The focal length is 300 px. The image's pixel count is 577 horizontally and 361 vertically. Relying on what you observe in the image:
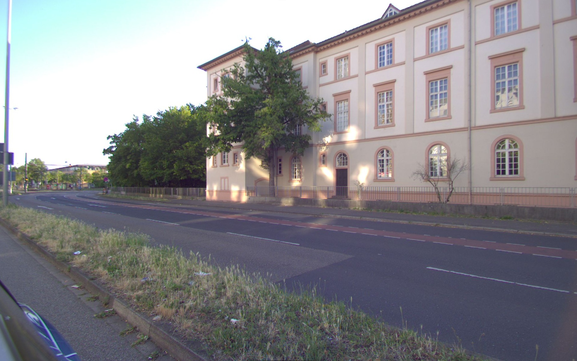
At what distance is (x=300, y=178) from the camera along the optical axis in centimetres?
2593

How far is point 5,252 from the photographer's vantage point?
6.81 metres

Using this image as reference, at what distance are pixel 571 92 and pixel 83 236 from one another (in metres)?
21.3

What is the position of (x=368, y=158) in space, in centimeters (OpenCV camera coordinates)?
(625, -150, 2210)

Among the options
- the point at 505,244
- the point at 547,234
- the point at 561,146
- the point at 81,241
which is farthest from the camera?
the point at 561,146

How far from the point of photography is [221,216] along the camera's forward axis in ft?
52.4

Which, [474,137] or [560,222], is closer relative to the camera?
[560,222]

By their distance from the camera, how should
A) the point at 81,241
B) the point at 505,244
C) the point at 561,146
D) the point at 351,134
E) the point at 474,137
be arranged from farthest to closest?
1. the point at 351,134
2. the point at 474,137
3. the point at 561,146
4. the point at 505,244
5. the point at 81,241

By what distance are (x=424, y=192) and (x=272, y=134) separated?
10.5 metres

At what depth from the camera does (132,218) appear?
46.7ft

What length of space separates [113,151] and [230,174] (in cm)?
2585

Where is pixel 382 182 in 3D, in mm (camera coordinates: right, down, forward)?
(7034, 226, 21358)

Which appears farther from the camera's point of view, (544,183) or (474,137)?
(474,137)

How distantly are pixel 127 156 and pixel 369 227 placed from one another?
37213 mm

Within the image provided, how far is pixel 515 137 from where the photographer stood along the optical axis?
53.4 ft

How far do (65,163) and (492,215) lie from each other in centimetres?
8499

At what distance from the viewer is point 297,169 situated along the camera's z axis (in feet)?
87.1

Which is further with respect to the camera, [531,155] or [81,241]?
[531,155]

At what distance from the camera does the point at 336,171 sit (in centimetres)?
2426

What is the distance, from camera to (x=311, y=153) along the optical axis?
82.7 feet

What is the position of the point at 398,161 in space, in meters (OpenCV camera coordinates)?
(7.90, -1.20, 20.61)

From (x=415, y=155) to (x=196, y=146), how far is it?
23.1m

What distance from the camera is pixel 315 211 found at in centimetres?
1799
